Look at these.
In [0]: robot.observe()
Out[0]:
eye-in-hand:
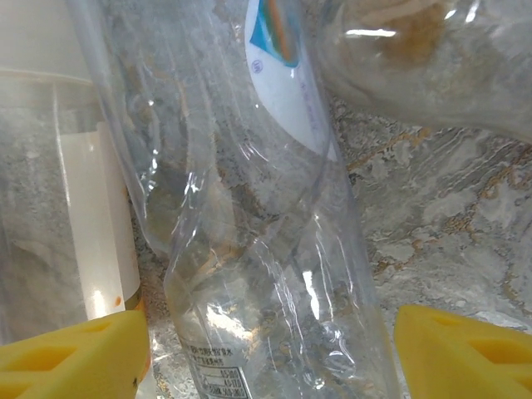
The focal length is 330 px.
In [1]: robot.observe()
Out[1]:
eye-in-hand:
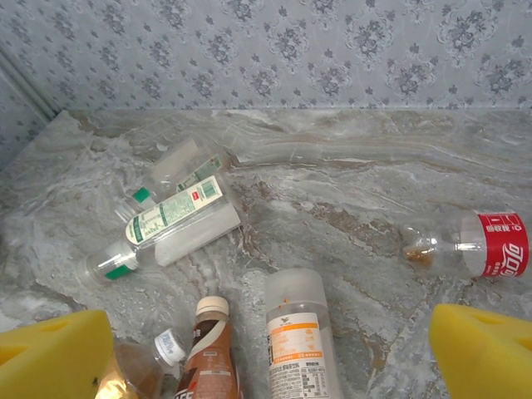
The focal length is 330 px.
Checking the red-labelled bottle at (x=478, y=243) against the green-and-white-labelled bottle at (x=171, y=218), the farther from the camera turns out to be the green-and-white-labelled bottle.
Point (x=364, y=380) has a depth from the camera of 279 mm.
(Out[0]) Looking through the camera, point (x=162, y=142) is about 120 mm away.
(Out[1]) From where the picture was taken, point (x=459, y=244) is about 287 mm away.
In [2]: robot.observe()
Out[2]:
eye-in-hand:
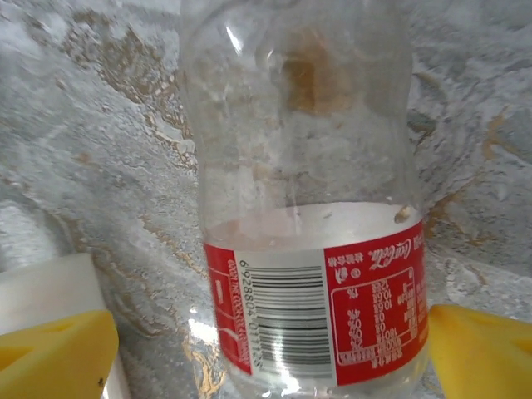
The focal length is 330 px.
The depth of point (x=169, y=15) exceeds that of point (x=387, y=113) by 23 mm.
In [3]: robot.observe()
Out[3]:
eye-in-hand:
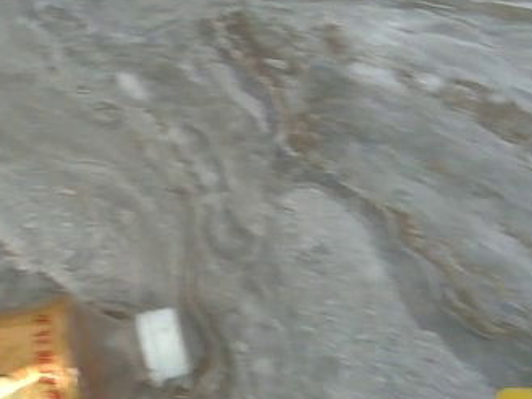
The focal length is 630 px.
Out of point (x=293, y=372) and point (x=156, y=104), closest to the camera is point (x=293, y=372).
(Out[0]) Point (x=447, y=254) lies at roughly 111 mm from the camera.
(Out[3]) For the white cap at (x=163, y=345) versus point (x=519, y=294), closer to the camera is the white cap at (x=163, y=345).
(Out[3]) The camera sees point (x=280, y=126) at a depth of 384 mm.
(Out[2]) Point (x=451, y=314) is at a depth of 82 mm.
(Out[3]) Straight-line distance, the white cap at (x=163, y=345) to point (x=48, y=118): 206 mm.
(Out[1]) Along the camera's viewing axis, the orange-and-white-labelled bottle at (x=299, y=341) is 257 mm out.
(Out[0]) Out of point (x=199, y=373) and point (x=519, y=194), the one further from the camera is point (x=199, y=373).
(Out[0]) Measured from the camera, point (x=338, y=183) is 113 mm away.
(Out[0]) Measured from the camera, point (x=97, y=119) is 122 mm away.
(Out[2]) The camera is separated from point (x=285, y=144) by 127 mm.
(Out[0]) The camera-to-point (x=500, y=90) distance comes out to 100 mm.
